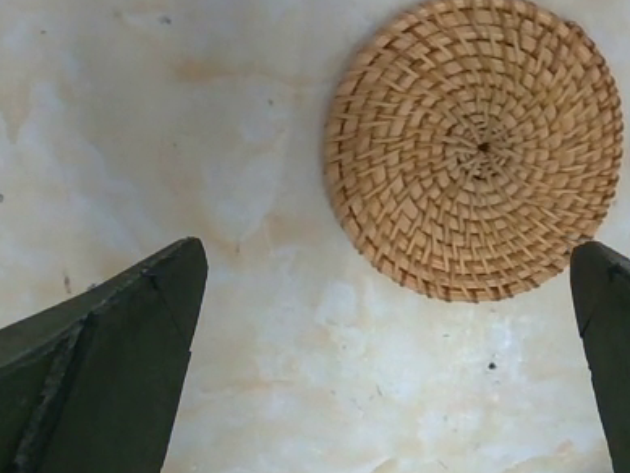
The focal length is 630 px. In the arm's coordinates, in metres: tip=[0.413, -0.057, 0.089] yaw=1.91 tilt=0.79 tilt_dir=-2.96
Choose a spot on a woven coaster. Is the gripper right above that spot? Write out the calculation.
Woven coaster: pixel (475, 123)
Where the gripper would land: (360, 215)
Offset right in the image ≈ 0.039 m
Offset up in the image ≈ 0.031 m
Image right, in the arm's axes = (cos(yaw), sin(yaw)) = (cos(1.91), sin(1.91)) = (-0.333, 0.943)
Image up, in the arm's axes = (-sin(yaw), cos(yaw)) = (-0.943, -0.333)
Move = offset right × image right + offset up × image up = 0.039 × (-0.333, 0.943) + 0.031 × (-0.943, -0.333) = (-0.042, 0.026) m
Goal = tip + move = (0.413, -0.057) + (-0.042, 0.026) = (0.371, -0.031) m
Length of the move = √((-0.042)² + 0.026²) = 0.049 m
Lined up (within 0.02 m)? 0.049 ≥ 0.02, so no
